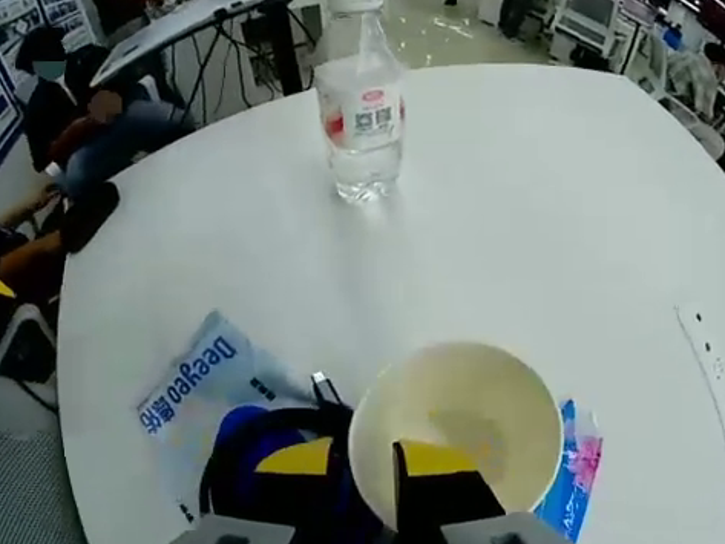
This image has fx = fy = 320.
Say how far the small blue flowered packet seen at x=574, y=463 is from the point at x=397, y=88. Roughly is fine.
25 cm
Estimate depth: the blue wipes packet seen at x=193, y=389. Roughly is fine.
17 cm
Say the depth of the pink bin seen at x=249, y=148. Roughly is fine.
I can't tell, because I don't see any pink bin.
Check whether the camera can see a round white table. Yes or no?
yes
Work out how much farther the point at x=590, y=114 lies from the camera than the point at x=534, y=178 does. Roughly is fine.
8 cm
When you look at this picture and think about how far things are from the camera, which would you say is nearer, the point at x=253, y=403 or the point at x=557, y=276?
the point at x=253, y=403
